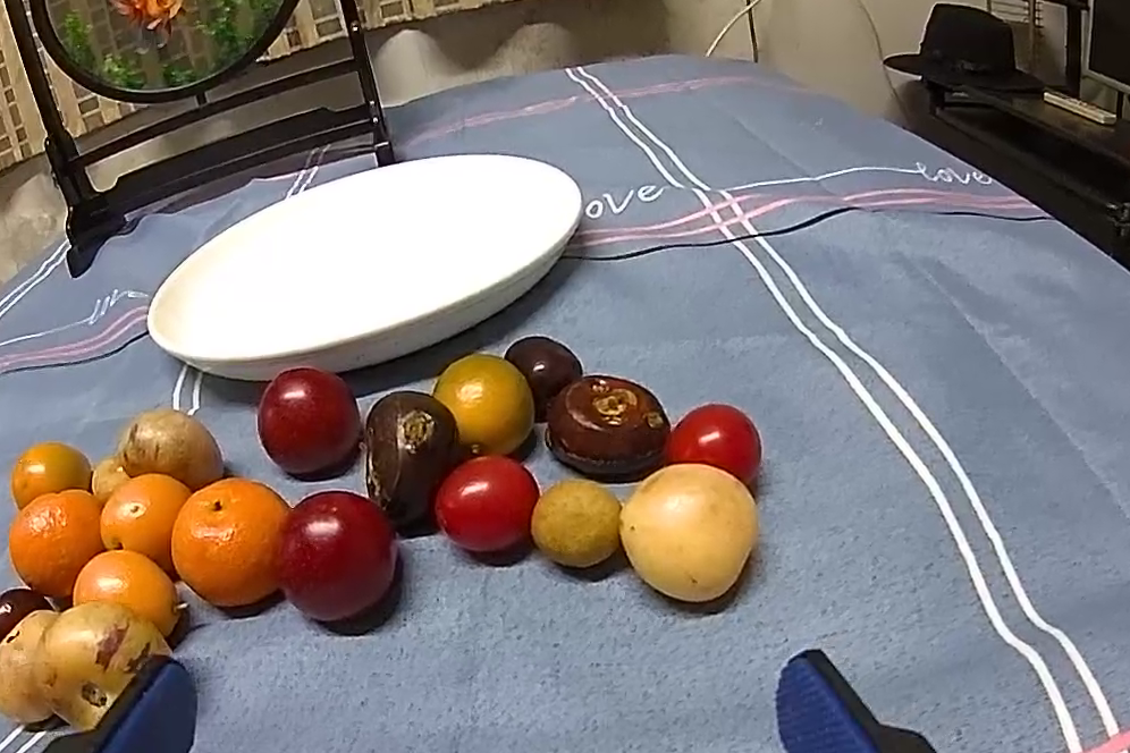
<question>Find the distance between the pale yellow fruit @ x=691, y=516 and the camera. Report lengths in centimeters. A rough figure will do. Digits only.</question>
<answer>18</answer>
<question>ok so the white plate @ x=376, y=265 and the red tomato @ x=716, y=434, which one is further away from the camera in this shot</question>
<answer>white plate</answer>
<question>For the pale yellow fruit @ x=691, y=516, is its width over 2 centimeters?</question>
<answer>yep</answer>
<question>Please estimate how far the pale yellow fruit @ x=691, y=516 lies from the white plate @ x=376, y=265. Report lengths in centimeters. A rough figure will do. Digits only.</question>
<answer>29</answer>
